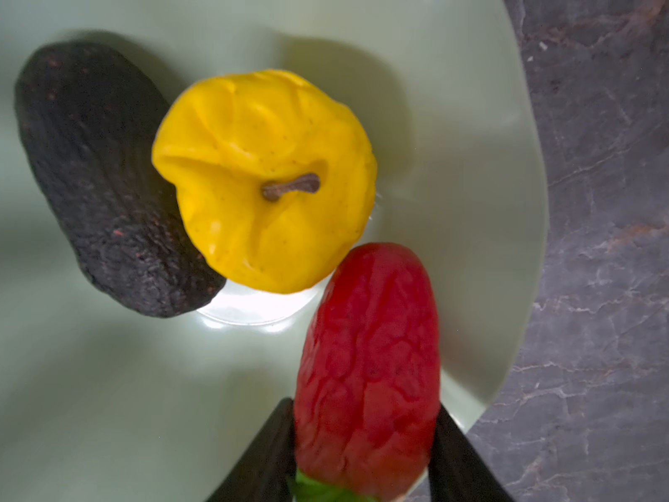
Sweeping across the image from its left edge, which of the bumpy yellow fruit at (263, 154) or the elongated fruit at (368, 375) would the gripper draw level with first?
The bumpy yellow fruit
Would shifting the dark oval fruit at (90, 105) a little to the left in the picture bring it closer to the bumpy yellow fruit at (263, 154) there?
No
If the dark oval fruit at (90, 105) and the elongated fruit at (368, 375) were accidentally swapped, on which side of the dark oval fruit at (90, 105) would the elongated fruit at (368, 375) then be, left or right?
Left
